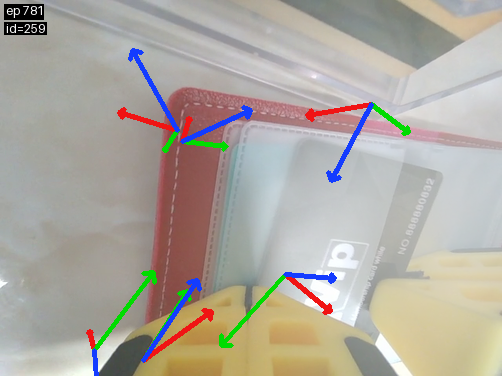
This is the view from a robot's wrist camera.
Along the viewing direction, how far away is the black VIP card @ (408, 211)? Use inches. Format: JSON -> {"answer_in": 4.0}
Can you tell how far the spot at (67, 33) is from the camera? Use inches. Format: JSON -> {"answer_in": 2.6}
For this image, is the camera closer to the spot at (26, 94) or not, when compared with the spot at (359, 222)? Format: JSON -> {"answer": true}
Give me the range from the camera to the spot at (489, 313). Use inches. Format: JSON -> {"answer_in": 3.0}
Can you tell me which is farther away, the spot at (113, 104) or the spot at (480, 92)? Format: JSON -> {"answer": "spot at (480, 92)"}
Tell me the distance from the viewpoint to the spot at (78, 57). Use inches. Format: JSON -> {"answer_in": 2.7}
